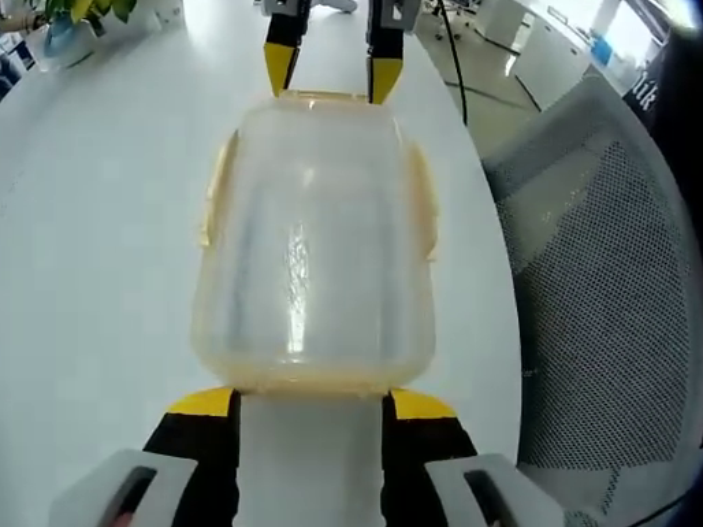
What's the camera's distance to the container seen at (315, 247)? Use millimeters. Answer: 198 mm
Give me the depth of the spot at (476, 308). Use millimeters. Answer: 215 mm
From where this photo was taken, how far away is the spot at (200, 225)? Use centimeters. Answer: 20.4 cm
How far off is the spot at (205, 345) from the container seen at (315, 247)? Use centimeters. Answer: 10.0 cm
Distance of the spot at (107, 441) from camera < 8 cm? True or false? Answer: False
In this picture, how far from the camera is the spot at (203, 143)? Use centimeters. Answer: 23.5 cm
